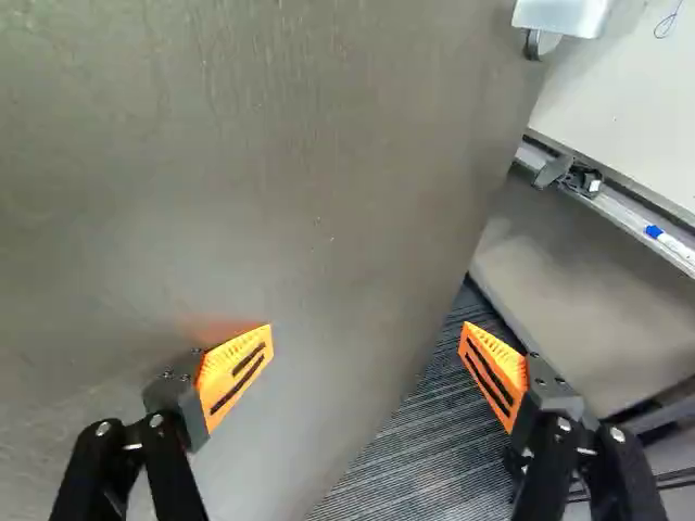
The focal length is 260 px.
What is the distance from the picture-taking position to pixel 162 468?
8.5cm

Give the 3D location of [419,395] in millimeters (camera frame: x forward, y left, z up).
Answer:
(931, -223, -453)

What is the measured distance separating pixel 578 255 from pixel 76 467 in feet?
3.64

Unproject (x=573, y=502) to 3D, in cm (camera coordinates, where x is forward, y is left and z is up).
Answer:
(48.6, -42.4, -45.6)

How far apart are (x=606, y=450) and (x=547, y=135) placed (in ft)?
2.88

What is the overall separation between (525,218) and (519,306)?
355 mm

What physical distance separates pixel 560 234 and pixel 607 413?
584 mm

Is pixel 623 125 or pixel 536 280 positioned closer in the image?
pixel 623 125

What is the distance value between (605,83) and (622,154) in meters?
0.16

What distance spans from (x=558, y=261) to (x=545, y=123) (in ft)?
1.51

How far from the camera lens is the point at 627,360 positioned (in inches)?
28.85

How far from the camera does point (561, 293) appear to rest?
89.7 cm

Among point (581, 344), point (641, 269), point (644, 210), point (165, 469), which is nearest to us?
point (165, 469)

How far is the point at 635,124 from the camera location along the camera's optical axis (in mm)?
515

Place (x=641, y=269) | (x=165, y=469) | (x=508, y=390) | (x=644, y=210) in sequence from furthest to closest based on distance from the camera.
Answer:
(x=641, y=269), (x=644, y=210), (x=508, y=390), (x=165, y=469)

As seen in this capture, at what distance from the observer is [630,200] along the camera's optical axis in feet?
1.82

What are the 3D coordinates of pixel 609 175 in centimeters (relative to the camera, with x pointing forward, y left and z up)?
(57.6, -57.4, 21.7)

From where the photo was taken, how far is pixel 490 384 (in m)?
0.14

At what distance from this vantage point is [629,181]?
1.786 ft

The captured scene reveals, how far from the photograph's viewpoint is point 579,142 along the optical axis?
0.63 metres

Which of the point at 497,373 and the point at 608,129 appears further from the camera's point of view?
the point at 608,129

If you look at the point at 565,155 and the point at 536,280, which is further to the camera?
the point at 536,280

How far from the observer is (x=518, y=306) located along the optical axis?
41.81 inches
